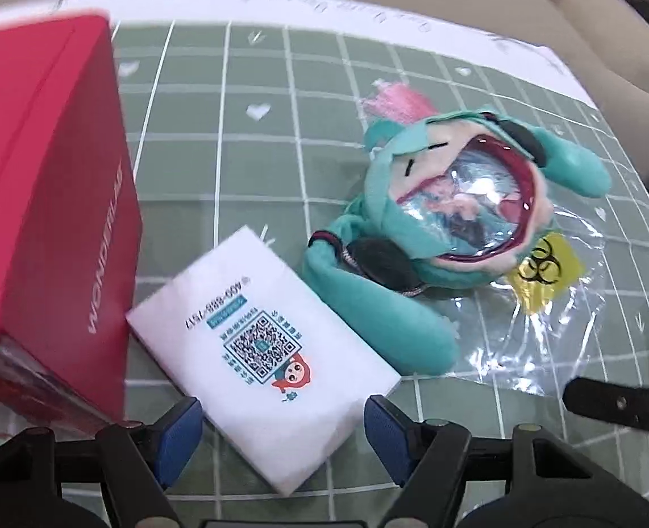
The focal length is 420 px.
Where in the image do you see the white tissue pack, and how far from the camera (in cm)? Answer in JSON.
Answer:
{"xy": [265, 345], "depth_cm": 16.5}

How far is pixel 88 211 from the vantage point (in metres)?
0.11

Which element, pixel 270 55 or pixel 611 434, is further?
pixel 270 55

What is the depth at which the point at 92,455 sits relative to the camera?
78 millimetres

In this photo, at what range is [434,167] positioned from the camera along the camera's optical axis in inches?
7.72

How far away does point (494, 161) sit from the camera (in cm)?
20.2

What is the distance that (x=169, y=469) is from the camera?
0.10 meters

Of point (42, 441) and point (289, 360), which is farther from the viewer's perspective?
point (289, 360)

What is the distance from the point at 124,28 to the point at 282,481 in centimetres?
34.4

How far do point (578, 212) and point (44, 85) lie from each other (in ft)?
1.11

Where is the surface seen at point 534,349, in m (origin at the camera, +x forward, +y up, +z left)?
(0.217, -0.045, -0.120)

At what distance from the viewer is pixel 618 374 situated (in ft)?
0.74

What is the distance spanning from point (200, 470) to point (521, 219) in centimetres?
18.4

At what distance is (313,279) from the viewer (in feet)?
0.62

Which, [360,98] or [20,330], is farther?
[360,98]

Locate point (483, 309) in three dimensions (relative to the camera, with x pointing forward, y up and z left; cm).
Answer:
(22.0, -2.3, -8.7)

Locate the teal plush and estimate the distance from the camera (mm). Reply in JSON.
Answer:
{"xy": [446, 209], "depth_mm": 192}

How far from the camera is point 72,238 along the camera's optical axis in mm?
95

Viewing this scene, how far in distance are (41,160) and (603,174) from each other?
0.886 ft
